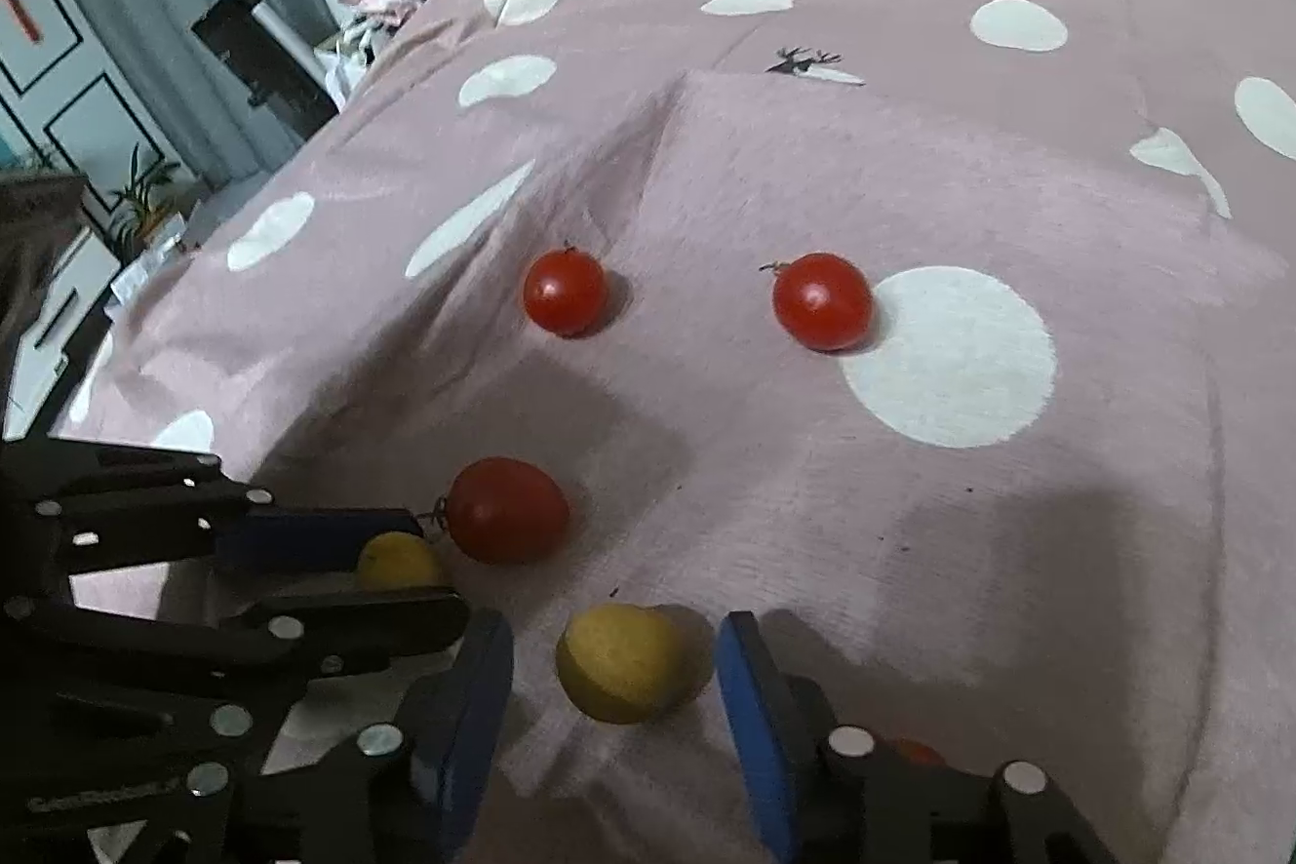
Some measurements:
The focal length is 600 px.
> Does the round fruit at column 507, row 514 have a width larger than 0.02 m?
Yes.
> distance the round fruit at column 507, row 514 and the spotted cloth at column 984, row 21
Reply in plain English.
Best guess: 0.42 m.
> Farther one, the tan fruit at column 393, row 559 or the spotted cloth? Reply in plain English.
I'd go with the spotted cloth.
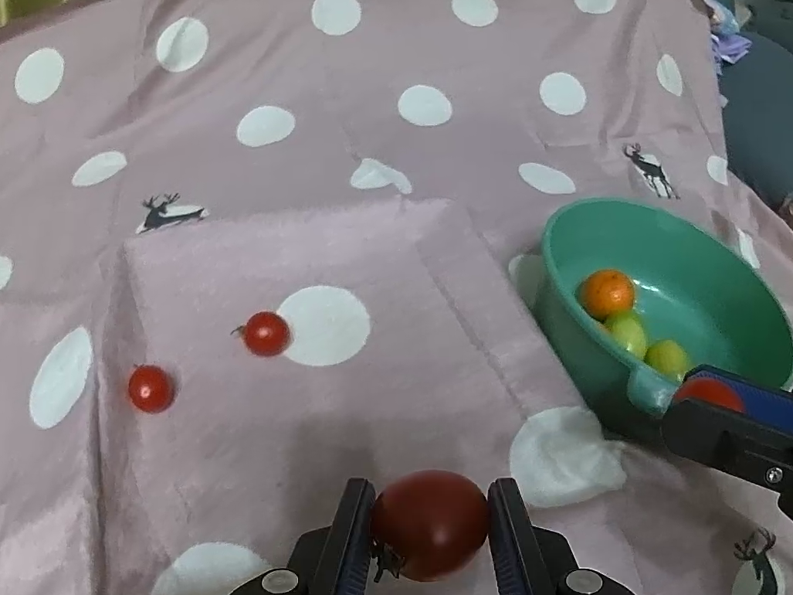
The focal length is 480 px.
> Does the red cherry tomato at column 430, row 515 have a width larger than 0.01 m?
Yes.
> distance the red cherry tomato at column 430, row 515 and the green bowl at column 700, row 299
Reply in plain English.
Best guess: 0.37 m.
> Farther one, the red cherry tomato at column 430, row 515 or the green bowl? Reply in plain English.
I'd go with the green bowl.
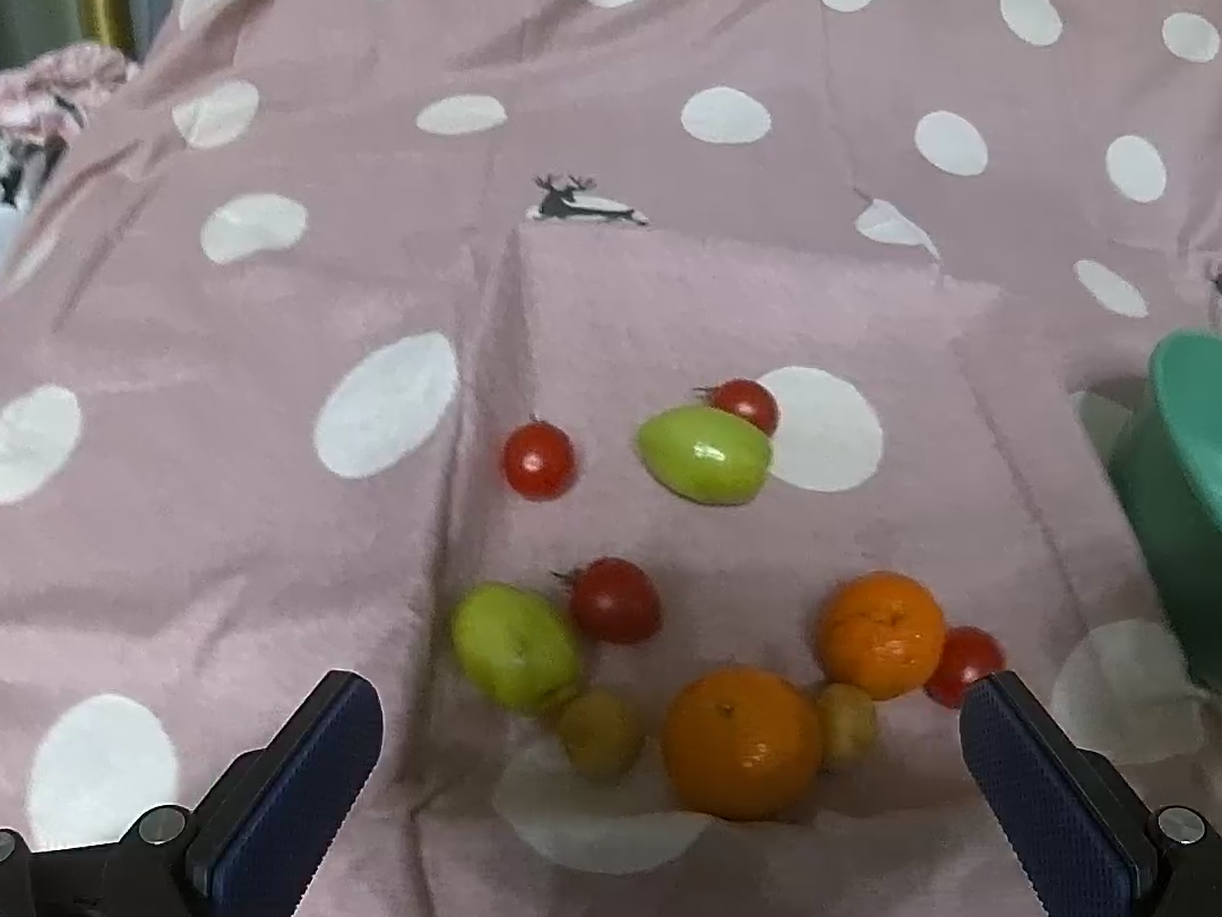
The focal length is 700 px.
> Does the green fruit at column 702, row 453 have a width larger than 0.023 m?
Yes.
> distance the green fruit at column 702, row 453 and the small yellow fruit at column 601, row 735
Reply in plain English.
Best guess: 0.11 m.
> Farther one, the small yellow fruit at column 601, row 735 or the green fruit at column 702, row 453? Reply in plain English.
I'd go with the green fruit.
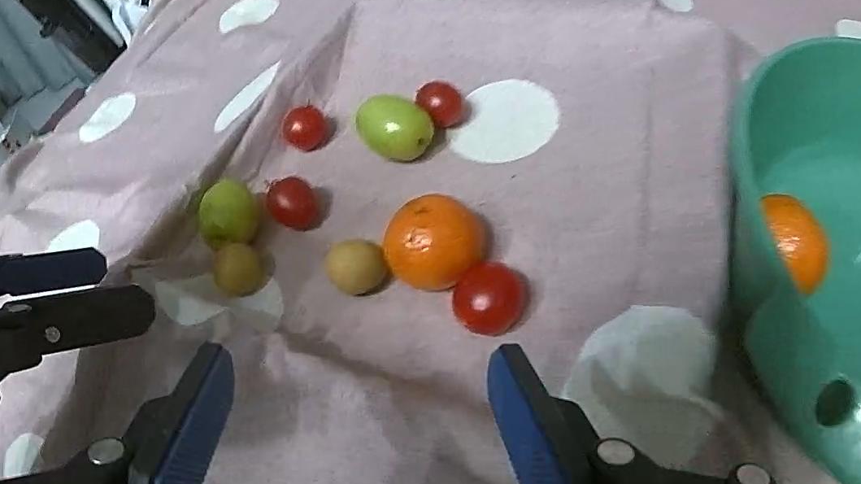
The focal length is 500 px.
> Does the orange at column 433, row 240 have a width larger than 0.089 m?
No.
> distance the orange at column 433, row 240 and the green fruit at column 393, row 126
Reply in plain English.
Best guess: 0.09 m.
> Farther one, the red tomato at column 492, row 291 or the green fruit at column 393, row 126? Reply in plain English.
I'd go with the green fruit.
